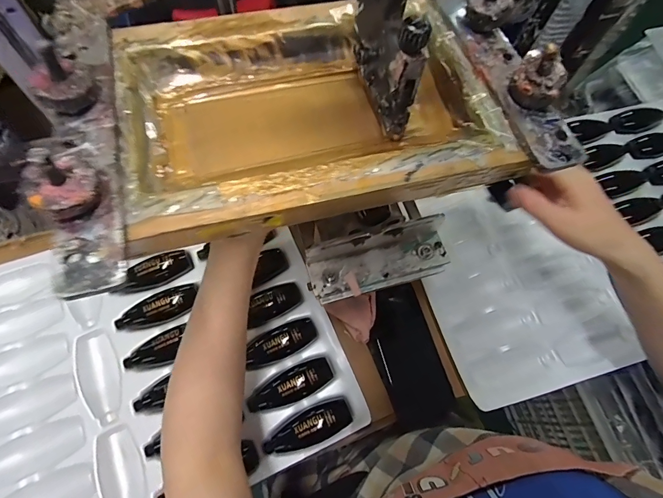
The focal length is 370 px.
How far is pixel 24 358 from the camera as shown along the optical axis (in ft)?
1.433

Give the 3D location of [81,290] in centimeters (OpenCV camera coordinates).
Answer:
(-11.5, 1.9, 16.9)

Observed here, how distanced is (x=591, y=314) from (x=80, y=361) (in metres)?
0.663

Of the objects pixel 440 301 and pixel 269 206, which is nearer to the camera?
pixel 269 206

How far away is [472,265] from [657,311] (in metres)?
0.208

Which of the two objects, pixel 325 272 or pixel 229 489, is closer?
pixel 229 489

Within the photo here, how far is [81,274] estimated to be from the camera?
17.3cm

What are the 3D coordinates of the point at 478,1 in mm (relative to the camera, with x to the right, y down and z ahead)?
(98, -165, 245)

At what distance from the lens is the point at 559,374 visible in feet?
1.481

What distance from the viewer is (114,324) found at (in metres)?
0.455

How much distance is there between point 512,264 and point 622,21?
1642mm

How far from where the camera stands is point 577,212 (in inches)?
12.24

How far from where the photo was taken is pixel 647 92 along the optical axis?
661 millimetres

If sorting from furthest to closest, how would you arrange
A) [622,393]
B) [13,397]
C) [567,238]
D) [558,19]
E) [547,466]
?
[558,19]
[622,393]
[13,397]
[567,238]
[547,466]

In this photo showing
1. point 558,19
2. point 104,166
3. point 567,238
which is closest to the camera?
point 104,166

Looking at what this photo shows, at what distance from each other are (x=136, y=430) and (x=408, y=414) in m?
0.378

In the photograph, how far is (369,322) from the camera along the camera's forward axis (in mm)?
466

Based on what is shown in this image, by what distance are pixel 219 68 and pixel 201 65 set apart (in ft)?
0.040

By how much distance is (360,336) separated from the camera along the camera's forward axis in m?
0.468

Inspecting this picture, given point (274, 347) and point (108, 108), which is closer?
point (108, 108)

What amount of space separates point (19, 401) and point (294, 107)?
1.513 ft

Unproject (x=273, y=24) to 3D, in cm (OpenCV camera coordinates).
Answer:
(-4.1, -15.8, 25.8)

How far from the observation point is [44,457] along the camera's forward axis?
1.312ft
